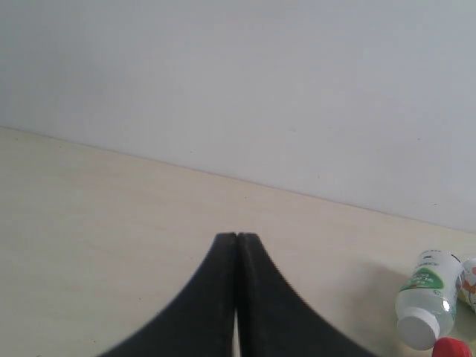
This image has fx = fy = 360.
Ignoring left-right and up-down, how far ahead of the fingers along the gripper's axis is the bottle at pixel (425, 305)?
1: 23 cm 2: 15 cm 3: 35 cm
1

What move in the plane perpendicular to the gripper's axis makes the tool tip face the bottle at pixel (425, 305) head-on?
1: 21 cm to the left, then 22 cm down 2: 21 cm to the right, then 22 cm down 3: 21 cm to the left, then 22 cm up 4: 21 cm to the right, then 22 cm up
2

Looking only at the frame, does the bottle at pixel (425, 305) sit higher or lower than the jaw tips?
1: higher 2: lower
2

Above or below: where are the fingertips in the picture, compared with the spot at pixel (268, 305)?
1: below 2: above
2

